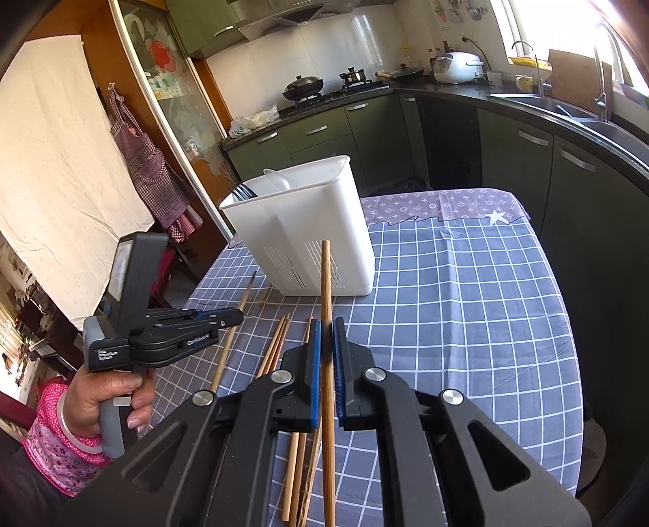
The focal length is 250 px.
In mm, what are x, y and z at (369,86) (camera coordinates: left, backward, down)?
(-343, -1469, -1333)

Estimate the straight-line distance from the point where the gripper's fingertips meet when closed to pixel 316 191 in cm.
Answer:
13.0

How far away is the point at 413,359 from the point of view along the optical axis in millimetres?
226

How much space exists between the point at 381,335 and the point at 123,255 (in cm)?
26.3

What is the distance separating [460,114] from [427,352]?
3.577 ft

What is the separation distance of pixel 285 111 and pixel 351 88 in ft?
1.864

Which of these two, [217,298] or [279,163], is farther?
[279,163]

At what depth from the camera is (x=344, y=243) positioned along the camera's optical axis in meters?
0.248

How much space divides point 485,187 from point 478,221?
82.3 centimetres

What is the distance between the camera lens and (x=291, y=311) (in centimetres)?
32.9

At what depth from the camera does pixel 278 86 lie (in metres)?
1.687

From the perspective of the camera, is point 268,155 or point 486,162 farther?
point 268,155

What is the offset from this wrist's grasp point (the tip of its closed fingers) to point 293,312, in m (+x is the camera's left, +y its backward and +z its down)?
(0.041, -0.199, 0.024)

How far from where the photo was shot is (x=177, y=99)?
1.057 metres

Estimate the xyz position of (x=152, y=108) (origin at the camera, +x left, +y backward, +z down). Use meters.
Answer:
(0.824, -0.810, -0.768)

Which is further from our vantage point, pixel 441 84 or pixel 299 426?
pixel 441 84

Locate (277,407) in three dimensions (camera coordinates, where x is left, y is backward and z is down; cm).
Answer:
(1.4, -7.0, 4.4)

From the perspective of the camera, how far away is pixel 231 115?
179.9 cm

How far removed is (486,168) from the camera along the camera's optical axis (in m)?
0.841

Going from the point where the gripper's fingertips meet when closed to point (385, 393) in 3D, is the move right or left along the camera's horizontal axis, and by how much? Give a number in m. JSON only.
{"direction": "right", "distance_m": 0.018}

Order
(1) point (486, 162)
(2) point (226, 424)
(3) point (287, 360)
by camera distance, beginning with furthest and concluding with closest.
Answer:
1. (1) point (486, 162)
2. (3) point (287, 360)
3. (2) point (226, 424)

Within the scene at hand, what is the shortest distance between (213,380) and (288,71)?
2.240 m

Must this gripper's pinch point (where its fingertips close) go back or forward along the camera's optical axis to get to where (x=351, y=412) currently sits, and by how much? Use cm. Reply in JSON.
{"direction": "back", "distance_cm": 6.3}

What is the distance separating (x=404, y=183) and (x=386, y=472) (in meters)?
2.029

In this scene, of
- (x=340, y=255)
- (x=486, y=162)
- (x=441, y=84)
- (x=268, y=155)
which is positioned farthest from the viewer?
(x=268, y=155)

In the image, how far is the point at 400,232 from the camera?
36.7cm

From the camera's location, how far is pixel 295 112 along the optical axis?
5.086 feet
